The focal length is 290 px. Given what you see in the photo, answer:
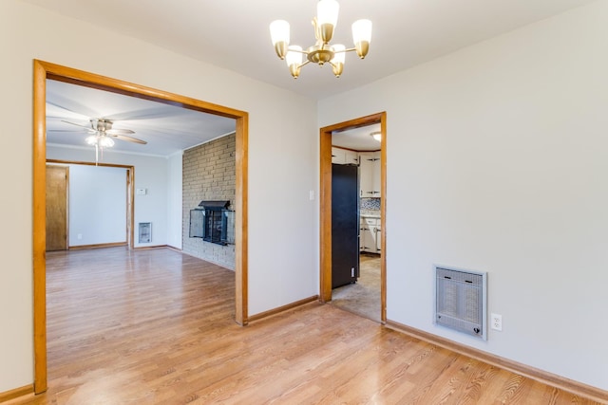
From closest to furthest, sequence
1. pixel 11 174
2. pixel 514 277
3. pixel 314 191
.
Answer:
pixel 11 174
pixel 514 277
pixel 314 191

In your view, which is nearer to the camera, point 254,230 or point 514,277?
point 514,277

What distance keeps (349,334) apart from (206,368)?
1300 millimetres

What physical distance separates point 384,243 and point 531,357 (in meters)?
1.39

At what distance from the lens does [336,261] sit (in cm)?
419

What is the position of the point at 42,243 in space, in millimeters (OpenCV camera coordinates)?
(-1731, 270, 1892)

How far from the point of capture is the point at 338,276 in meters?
4.22

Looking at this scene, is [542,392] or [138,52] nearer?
[542,392]

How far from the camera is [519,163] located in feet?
7.04

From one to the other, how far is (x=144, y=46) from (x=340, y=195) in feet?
9.45

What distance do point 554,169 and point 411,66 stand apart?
1475 millimetres

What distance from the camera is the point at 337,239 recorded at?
13.7 feet

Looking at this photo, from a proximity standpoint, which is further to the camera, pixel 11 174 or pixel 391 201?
pixel 391 201

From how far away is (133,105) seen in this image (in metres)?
3.70

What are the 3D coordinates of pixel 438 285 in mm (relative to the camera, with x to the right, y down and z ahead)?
(1204, 740, 2561)

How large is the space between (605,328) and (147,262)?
258 inches

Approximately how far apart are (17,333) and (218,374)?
1.28m

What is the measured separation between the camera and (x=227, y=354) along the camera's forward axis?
2.36 meters

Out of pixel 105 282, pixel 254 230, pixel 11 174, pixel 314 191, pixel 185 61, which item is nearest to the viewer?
pixel 11 174

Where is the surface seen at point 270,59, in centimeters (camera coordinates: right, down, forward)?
(-31, -130, 260)

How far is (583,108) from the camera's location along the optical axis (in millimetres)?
1896

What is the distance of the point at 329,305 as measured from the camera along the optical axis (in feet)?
11.5

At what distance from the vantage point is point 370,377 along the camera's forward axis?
206 cm
